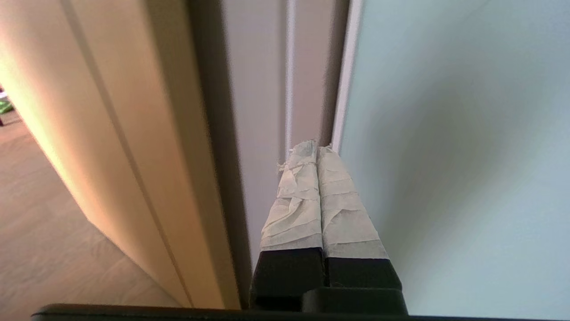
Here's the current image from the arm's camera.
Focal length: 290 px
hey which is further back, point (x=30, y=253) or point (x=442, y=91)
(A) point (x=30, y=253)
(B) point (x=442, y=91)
A

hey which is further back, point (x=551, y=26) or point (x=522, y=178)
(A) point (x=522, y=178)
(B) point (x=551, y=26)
A

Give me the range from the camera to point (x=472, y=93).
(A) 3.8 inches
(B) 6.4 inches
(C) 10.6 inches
C

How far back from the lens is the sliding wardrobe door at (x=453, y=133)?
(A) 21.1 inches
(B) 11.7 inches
B

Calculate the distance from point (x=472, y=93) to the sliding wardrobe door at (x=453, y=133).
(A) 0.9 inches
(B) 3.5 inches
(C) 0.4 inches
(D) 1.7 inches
D

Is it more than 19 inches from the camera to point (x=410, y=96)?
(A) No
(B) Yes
A

